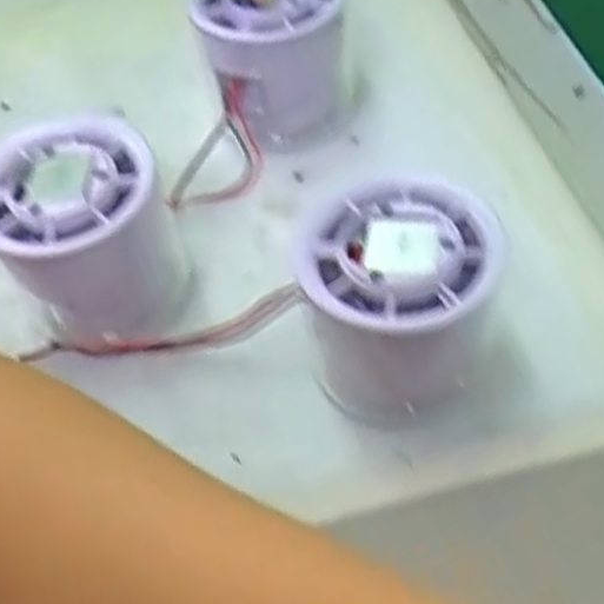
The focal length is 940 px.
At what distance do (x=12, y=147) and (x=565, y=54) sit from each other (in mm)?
231

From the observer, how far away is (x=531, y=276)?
1.055 feet

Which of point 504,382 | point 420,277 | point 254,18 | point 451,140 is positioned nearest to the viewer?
point 420,277

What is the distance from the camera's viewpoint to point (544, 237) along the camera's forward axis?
344 millimetres

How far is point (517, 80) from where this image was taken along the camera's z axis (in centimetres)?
39.1

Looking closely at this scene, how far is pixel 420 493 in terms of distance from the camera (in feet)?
0.874

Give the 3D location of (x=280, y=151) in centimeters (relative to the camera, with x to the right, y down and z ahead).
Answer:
(-0.8, -5.9, 37.2)

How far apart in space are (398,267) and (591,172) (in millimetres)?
144

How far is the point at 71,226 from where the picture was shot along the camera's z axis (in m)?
0.280

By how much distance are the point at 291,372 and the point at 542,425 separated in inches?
3.09

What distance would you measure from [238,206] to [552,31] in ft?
0.553

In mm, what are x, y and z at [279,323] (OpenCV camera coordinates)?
(-7, 7, 295)

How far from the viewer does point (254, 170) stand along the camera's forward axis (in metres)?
0.364

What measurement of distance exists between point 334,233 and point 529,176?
0.127m

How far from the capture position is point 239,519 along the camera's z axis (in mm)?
200

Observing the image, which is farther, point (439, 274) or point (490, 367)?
point (490, 367)

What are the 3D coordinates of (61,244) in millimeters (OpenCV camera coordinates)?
(-70, -17, 276)

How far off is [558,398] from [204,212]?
0.145 m

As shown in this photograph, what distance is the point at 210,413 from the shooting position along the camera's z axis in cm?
29.9

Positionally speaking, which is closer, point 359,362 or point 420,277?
point 420,277

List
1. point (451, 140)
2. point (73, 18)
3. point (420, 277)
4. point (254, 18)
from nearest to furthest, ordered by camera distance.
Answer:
point (420, 277) < point (254, 18) < point (451, 140) < point (73, 18)

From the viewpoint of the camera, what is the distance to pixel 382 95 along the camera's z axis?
0.378 metres

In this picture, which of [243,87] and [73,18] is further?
[73,18]
